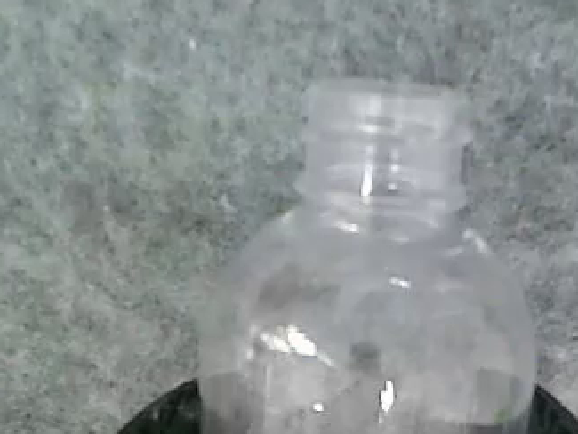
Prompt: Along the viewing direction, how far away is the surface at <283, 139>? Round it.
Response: 0.12 meters

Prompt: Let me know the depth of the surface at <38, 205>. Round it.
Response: 0.13 meters

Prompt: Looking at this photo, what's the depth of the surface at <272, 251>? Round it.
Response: 0.12 meters

